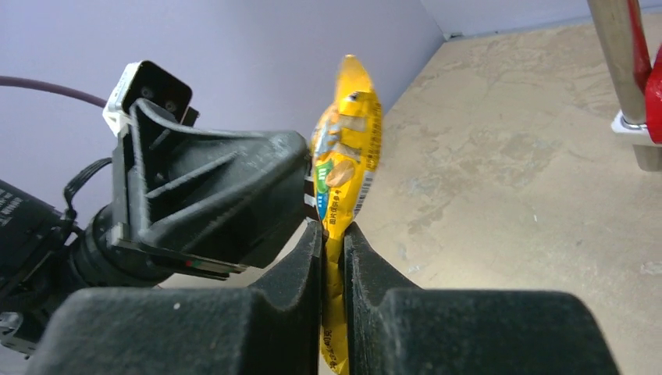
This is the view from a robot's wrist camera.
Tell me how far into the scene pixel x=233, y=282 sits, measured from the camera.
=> 50.2 centimeters
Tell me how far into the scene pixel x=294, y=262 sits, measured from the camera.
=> 9.6 centimeters
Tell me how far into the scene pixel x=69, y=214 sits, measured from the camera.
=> 21.3 centimeters
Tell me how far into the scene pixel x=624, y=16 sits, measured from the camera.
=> 23.5 centimeters
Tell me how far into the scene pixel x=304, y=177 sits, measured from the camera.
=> 16.6 centimeters
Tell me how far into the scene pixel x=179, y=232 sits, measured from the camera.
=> 15.1 centimeters
